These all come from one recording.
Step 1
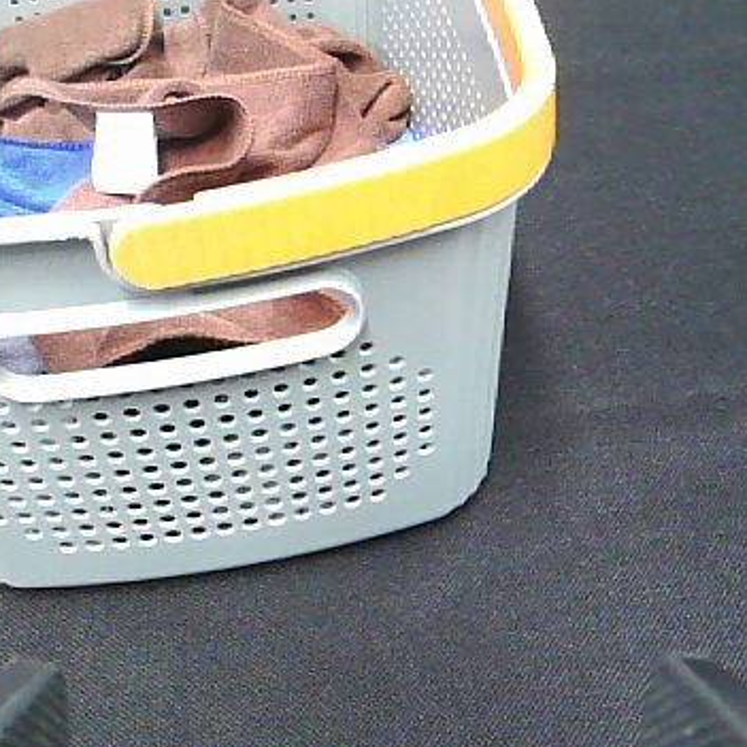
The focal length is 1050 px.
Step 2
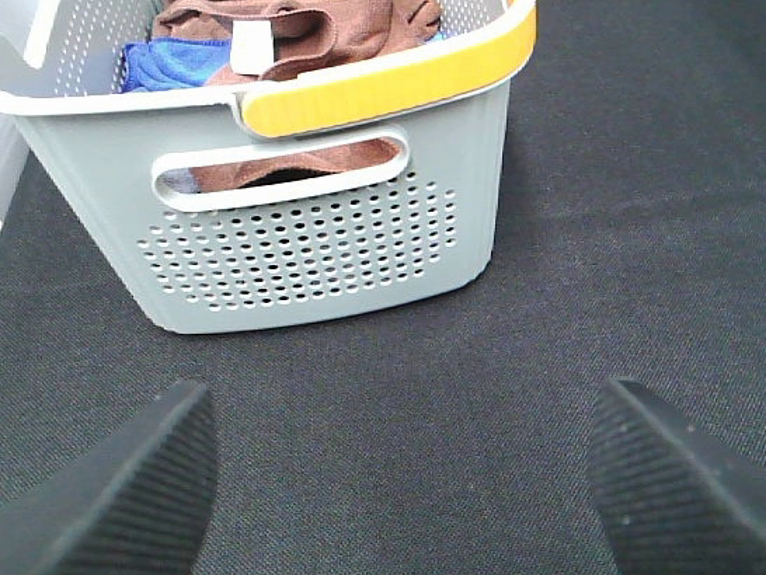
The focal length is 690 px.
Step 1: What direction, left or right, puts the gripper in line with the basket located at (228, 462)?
left
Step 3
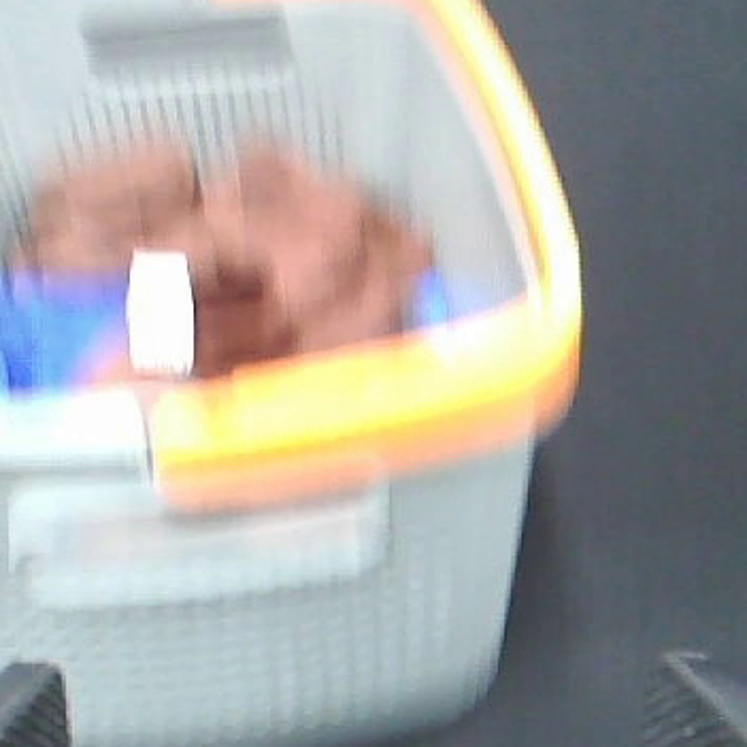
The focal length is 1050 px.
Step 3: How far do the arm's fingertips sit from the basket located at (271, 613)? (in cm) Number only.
25.1
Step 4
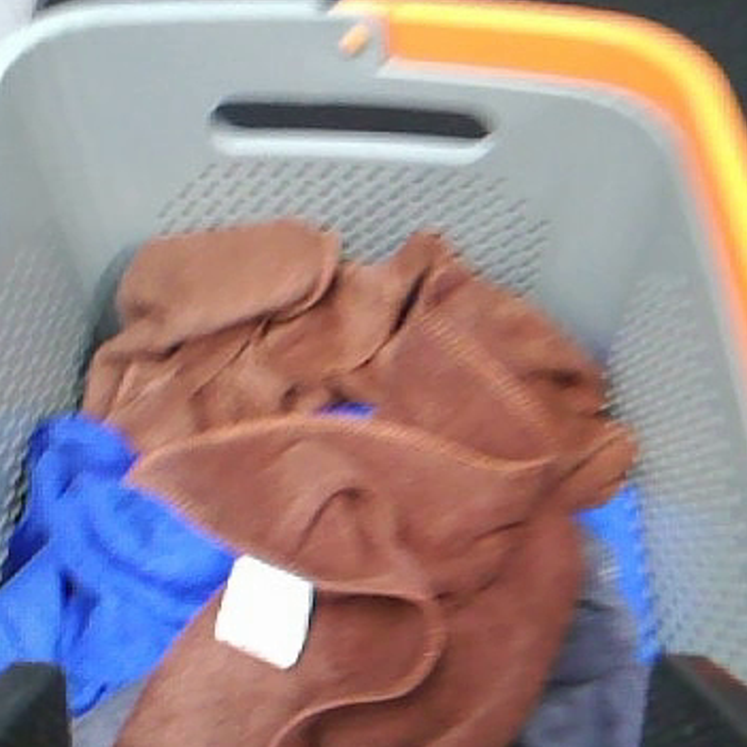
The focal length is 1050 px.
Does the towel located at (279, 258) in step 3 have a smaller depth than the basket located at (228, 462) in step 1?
No
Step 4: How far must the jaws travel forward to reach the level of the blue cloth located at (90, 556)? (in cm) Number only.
25.0
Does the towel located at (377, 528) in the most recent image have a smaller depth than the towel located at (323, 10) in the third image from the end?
Yes
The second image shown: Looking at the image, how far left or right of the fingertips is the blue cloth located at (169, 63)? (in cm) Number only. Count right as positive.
-16.0
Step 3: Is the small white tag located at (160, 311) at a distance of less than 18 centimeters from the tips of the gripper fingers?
No
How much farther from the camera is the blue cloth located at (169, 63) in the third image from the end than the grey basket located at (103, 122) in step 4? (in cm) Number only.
7.2
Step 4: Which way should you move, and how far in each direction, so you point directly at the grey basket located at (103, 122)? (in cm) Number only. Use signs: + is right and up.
(-9.5, 4.8)
